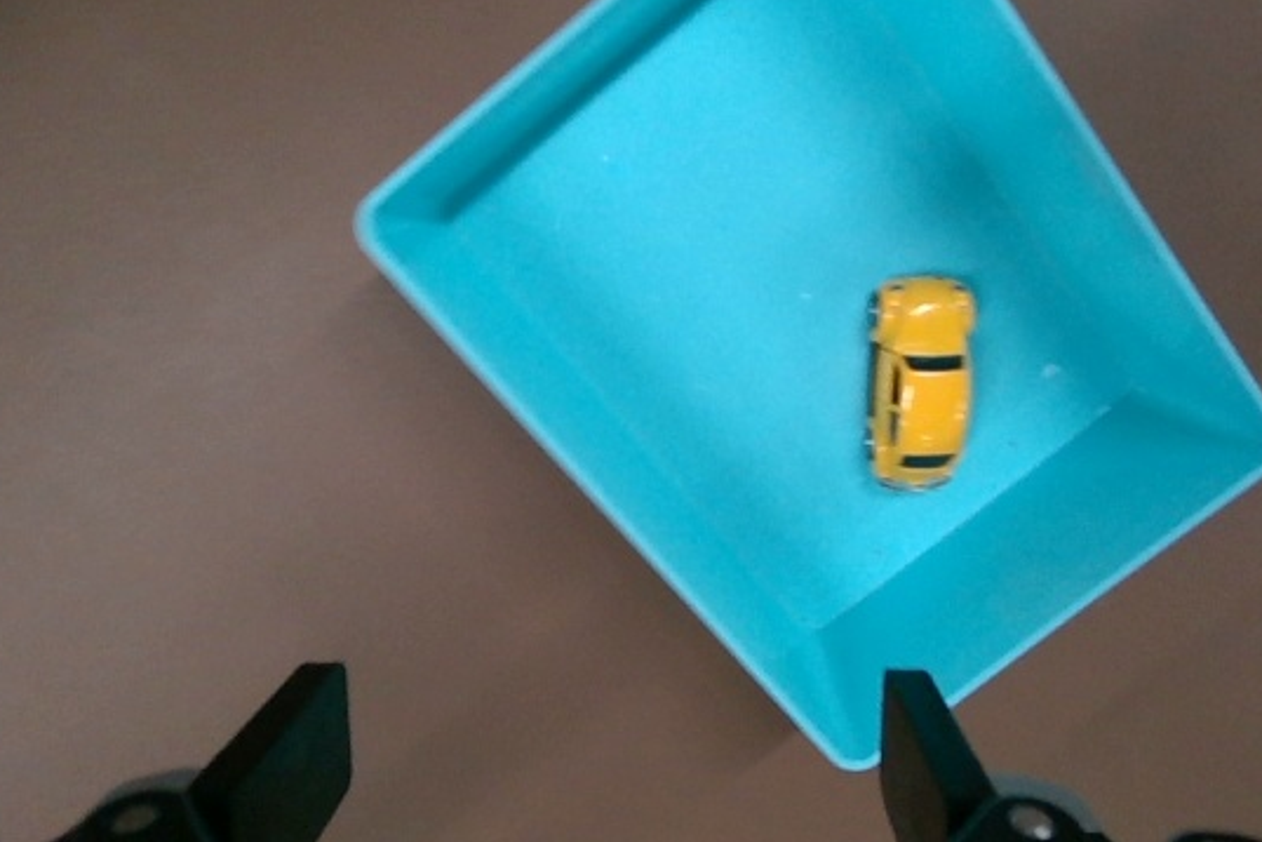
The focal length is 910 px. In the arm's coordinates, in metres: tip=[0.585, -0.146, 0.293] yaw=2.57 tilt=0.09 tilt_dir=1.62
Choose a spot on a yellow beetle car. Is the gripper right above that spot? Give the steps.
Yellow beetle car: at (922, 313)
Where the gripper would land: (624, 363)
Error right in the picture ≈ 0.144 m
Error up in the picture ≈ 0.025 m
Picture right, in the arm's axes = (cos(yaw), sin(yaw)) = (cos(2.57), sin(2.57)) = (-0.841, 0.541)
Picture up, in the arm's axes = (-sin(yaw), cos(yaw)) = (-0.541, -0.841)
Move = error right · picture right + error up · picture up = 0.144 · (-0.841, 0.541) + 0.025 · (-0.541, -0.841) = (-0.135, 0.057) m
Target = tip + move = (0.585, -0.146) + (-0.135, 0.057) = (0.450, -0.089) m
Length of the move = √((-0.135)² + 0.057²) = 0.147 m
Lined up (within 0.02 m)? 0.147 ≥ 0.02, so no
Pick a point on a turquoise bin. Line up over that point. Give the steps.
Turquoise bin: at (807, 109)
Where the gripper would land: (624, 363)
Error right in the picture ≈ 0.091 m
Error up in the picture ≈ 0.124 m
Picture right, in the arm's axes = (cos(yaw), sin(yaw)) = (cos(2.57), sin(2.57)) = (-0.841, 0.541)
Picture up, in the arm's axes = (-sin(yaw), cos(yaw)) = (-0.541, -0.841)
Move = error right · picture right + error up · picture up = 0.091 · (-0.841, 0.541) + 0.124 · (-0.541, -0.841) = (-0.144, -0.055) m
Target = tip + move = (0.585, -0.146) + (-0.144, -0.055) = (0.441, -0.201) m
Length of the move = √((-0.144)² + (-0.055)²) = 0.154 m
Lined up to begin with (within 0.02 m)? 0.154 ≥ 0.02, so no
